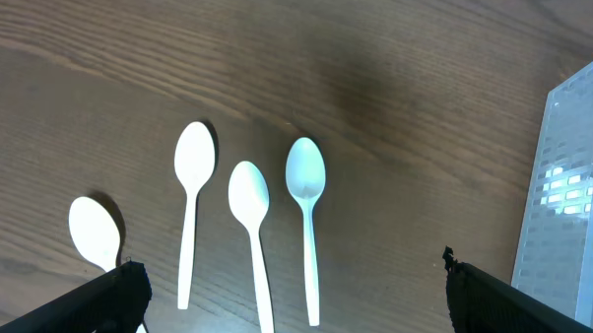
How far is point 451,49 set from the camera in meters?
0.35

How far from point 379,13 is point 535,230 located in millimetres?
271

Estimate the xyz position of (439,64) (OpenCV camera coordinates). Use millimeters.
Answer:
(156, -111, 348)

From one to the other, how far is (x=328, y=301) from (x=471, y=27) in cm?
33.6

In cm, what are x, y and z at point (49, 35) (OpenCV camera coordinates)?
(-26.1, -13.8, 33.3)

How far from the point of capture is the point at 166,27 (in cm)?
34.3

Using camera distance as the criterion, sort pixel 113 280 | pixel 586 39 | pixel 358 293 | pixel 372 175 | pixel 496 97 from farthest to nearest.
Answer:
pixel 586 39
pixel 496 97
pixel 372 175
pixel 358 293
pixel 113 280

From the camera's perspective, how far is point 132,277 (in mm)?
88

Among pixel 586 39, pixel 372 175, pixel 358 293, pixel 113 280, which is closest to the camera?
pixel 113 280

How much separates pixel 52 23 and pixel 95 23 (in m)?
0.04

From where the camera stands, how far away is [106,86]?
32.3 cm

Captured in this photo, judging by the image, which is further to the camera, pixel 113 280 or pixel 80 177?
pixel 80 177

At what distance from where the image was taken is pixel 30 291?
27.4cm

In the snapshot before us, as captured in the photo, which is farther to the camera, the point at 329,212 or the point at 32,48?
the point at 32,48

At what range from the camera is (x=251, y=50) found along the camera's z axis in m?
0.34

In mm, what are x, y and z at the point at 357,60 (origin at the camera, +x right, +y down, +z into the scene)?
(65, -114, 344)

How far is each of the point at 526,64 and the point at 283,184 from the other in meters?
0.30

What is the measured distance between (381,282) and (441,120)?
17.5 centimetres

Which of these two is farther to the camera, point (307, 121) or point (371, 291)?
point (307, 121)

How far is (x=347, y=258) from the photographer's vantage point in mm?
294

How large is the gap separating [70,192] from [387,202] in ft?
0.98

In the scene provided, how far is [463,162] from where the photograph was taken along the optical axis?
1.060ft

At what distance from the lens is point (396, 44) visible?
1.152 ft
